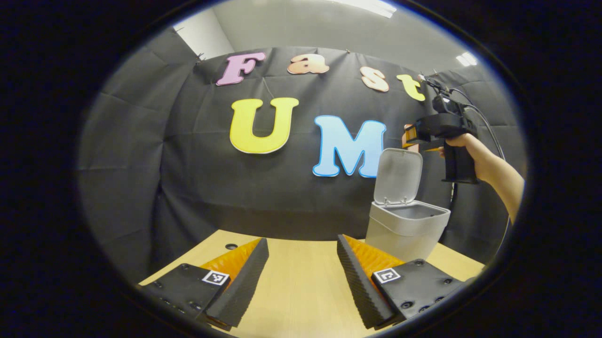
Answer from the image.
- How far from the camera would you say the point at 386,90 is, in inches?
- 22.6 inches
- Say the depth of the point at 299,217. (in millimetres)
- 642 millimetres
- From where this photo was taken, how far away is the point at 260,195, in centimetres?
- 62.9 centimetres
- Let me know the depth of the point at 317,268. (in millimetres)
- 449 millimetres
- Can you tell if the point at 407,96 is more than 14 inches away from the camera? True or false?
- true
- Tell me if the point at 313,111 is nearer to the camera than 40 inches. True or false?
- true
